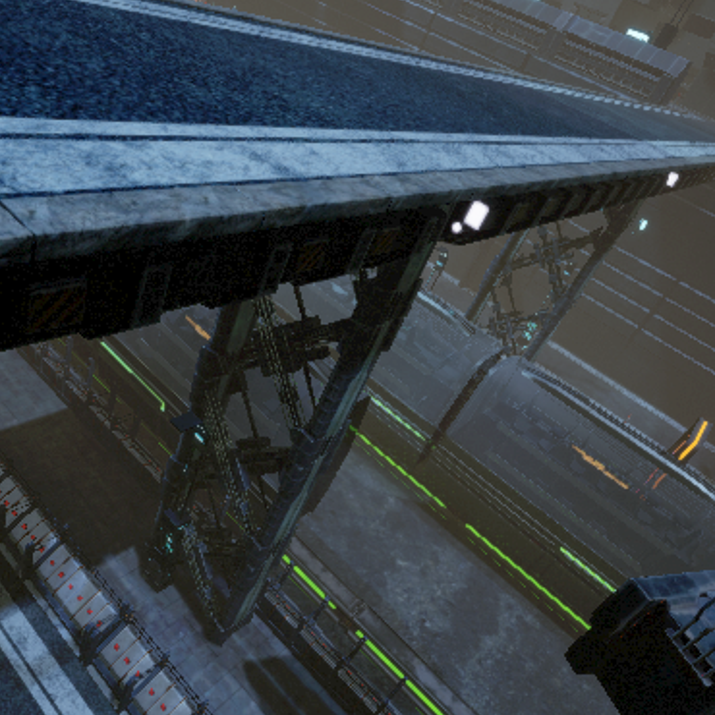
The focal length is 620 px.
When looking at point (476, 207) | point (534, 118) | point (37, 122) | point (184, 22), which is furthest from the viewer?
point (534, 118)

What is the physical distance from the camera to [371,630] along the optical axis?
16.2 meters

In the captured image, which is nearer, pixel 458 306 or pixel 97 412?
pixel 97 412

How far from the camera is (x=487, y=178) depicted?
18.1 ft

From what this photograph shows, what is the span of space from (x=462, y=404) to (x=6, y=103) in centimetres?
1922

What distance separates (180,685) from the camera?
12710 millimetres

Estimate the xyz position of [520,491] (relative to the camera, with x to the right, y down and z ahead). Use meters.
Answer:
(4.86, 4.14, 19.38)

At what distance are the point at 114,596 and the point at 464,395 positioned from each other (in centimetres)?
1217

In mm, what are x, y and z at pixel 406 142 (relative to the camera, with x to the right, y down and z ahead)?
(405, -1910, 5680)

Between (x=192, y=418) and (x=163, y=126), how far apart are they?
26.8ft

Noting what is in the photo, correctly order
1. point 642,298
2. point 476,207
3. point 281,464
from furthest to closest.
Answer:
point 642,298, point 281,464, point 476,207

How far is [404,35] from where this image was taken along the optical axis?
36.2m

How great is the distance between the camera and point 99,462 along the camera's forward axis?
16.5 meters

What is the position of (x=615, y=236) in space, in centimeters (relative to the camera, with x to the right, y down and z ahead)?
(773, -363, 2004)

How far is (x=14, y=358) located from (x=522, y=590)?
1802 centimetres

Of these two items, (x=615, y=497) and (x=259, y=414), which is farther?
(x=615, y=497)

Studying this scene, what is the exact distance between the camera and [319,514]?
19822 millimetres

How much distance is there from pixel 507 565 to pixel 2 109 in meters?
21.0

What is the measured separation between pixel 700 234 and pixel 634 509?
17.3m

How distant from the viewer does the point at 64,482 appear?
15569mm

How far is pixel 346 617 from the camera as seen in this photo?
16803mm

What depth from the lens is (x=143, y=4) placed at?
6.56 metres
